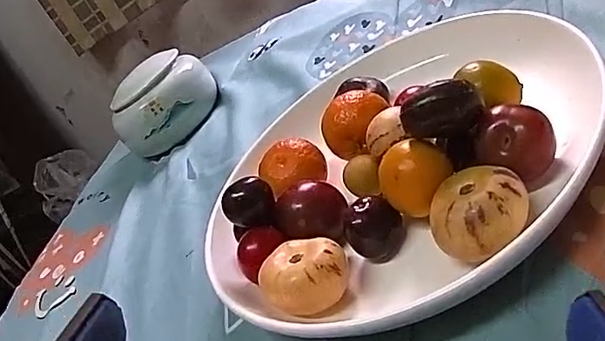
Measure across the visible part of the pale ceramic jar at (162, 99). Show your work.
Real span ≈ 13.5 cm
Edges: (122, 141), (201, 61)
Apparent span = sqrt((201 - 122)^2 + (141 - 61)^2) = 112 px
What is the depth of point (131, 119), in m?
0.584
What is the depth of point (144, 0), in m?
1.221
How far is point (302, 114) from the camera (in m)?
0.410
